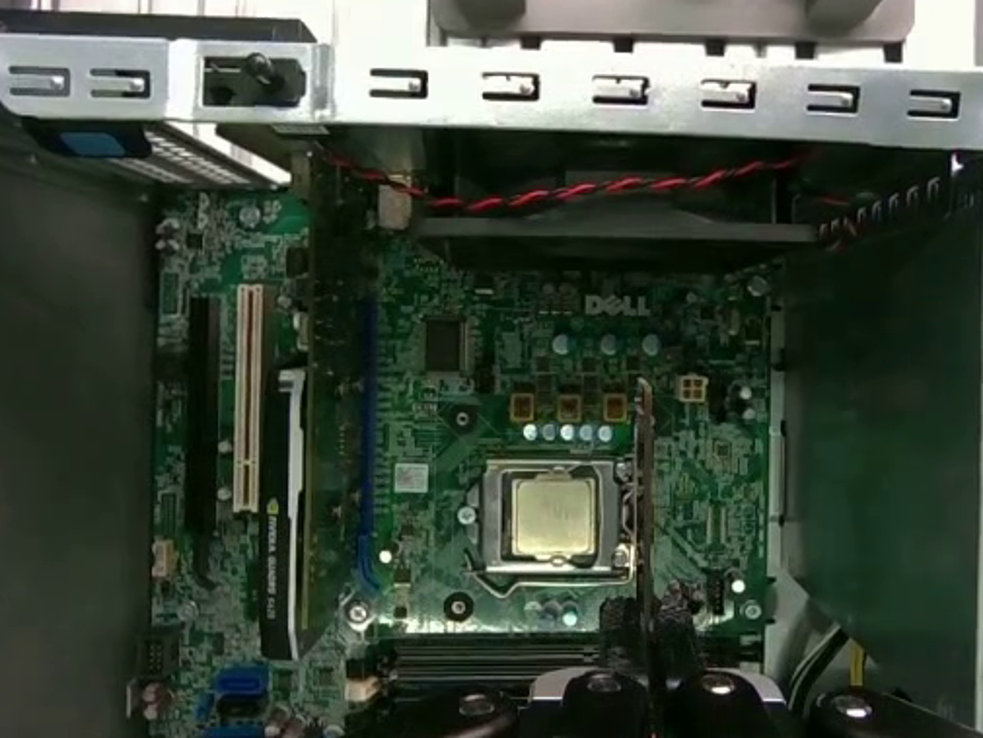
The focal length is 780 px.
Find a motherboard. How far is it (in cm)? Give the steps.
Pixel: (394, 444)
Opposite edges: (154, 473), (767, 501)
Apparent size = sqrt((767 - 154)**2 + (501 - 473)**2) = 614 px
Real size ~ 24.4 cm
Distance = focal length * real size / apparent size = 780 * 24.4 / 614 = 31.0 cm
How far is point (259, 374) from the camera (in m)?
0.291
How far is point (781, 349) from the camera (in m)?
0.326
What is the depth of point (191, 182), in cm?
28.5
